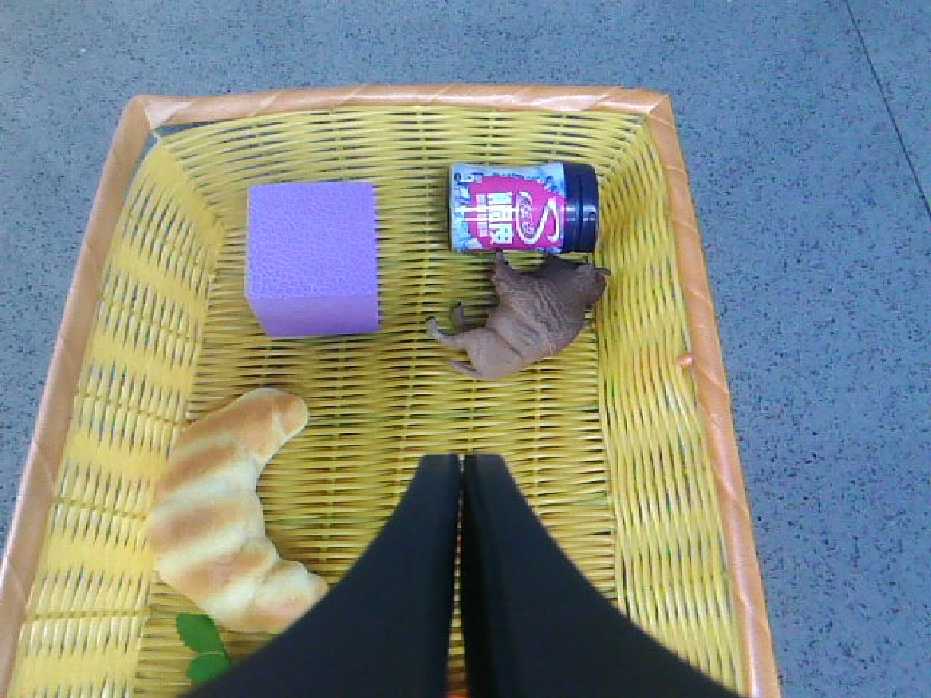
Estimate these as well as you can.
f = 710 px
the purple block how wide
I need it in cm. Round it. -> 6 cm
